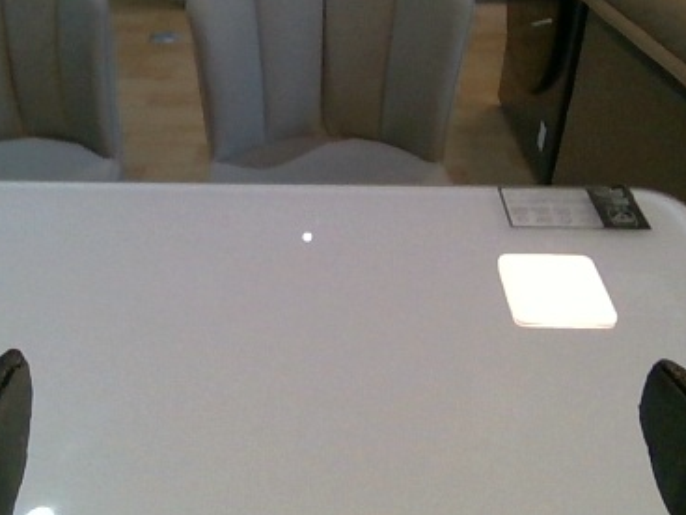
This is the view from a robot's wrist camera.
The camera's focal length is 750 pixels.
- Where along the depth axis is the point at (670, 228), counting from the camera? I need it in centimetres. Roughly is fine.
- 78 centimetres
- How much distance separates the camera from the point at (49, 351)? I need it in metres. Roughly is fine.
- 0.59 metres
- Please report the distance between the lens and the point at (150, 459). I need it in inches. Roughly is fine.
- 20 inches
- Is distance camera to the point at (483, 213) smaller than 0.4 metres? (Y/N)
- N
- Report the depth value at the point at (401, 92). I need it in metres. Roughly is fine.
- 1.34 metres
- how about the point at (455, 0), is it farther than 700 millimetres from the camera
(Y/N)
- Y
